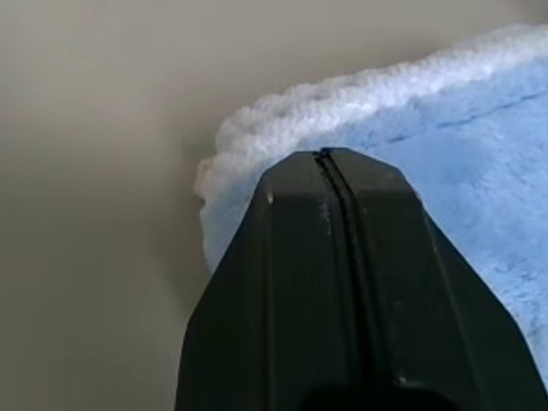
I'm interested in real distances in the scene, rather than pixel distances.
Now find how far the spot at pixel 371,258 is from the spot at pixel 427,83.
My estimate is 0.074m.
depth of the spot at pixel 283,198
0.075m.
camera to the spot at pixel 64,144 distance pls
Estimated at 0.154m.
